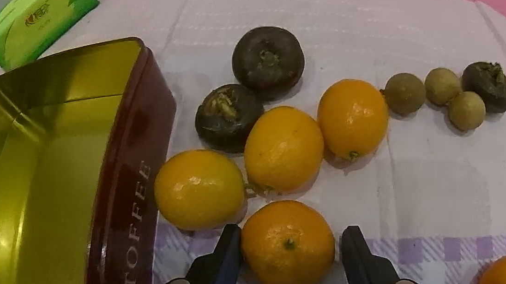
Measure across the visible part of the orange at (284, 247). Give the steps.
Actual size ~ 3.2 cm
Edges: (252, 270), (325, 221)
Size in the image = sqrt((325 - 252)**2 + (270 - 221)**2) = 88 px
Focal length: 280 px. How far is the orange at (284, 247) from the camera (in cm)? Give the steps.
Depth = focal length * actual size / size in the image = 280 * 3.2 / 88 = 10.2 cm
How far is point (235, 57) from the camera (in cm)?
14.3
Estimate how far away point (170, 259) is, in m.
0.117
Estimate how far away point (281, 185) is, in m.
0.112
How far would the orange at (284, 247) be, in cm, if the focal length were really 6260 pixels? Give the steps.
Depth = focal length * actual size / size in the image = 6260 * 3.2 / 88 = 227.6 cm
